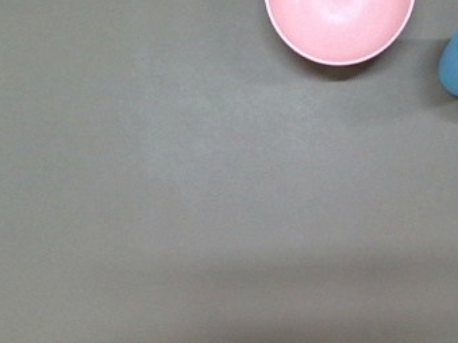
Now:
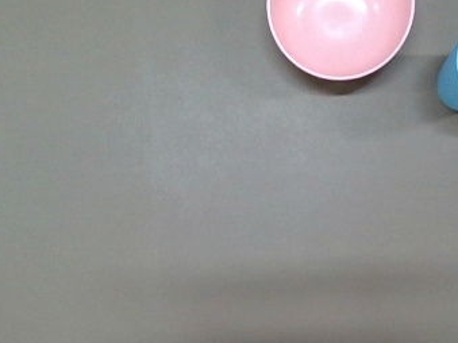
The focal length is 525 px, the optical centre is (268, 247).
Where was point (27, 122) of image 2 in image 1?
[21, 109]
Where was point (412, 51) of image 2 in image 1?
[413, 35]
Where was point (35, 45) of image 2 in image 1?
[28, 30]
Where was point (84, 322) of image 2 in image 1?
[81, 312]
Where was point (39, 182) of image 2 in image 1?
[34, 171]
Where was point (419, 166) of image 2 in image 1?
[420, 153]
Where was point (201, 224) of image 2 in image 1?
[199, 213]
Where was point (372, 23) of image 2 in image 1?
[372, 6]
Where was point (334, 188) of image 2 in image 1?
[333, 176]
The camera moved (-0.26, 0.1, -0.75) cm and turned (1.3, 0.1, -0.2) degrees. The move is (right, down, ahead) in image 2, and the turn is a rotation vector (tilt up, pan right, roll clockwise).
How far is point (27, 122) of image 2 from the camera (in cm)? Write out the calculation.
Match in image 1: (21, 109)
Lens distortion: small
Corrected for the turn = (21, 109) rotated by (-1.3, -0.1, 0.2) degrees = (22, 121)
Disparity in x = 22 - 27 = -5 px, too small to triangulate
Estimated depth ≈ 55.3 cm
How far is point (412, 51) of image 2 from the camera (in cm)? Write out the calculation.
Match in image 1: (413, 35)
Lens distortion: small
Corrected for the turn = (413, 35) rotated by (-1.3, -0.1, 0.2) degrees = (411, 49)
Disparity in y = 49 - 51 = -2 px, too small to triangulate
Estimated depth ≈ 53.5 cm
